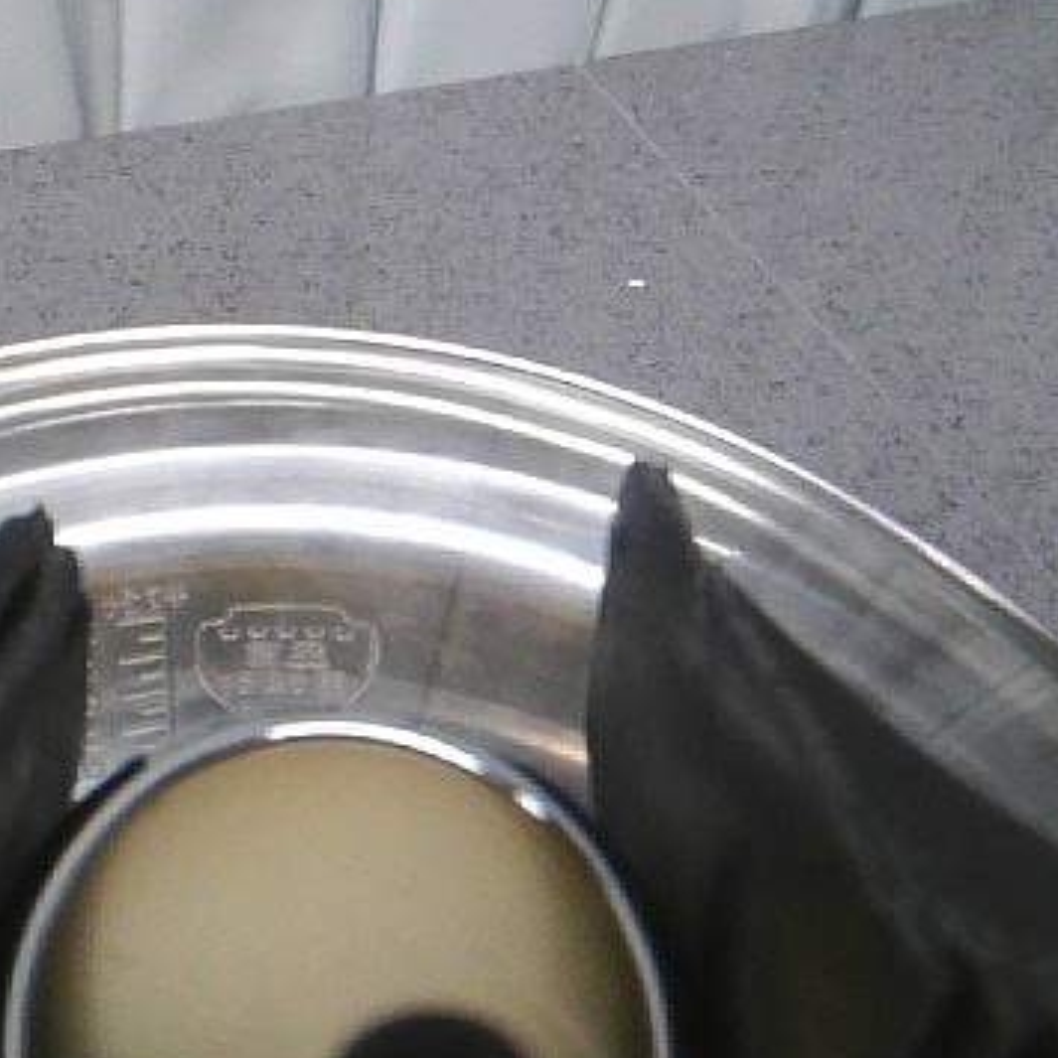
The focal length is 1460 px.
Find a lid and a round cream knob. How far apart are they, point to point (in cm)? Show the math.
Lid: pixel (308, 451), depth ≈ 21.2 cm
Round cream knob: pixel (338, 913), depth ≈ 9.3 cm
Difference across the image ≈ 1.9 cm
Depth difference = 21.2 - 9.3 = 11.9 cm
Straight-line distance = sqrt(difference across the image^2 + depth difference^2) = sqrt(1.9^2 + 11.9^2) = 12.1 cm
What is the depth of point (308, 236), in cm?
46.6
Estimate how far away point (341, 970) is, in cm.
9.1
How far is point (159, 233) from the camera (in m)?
0.461
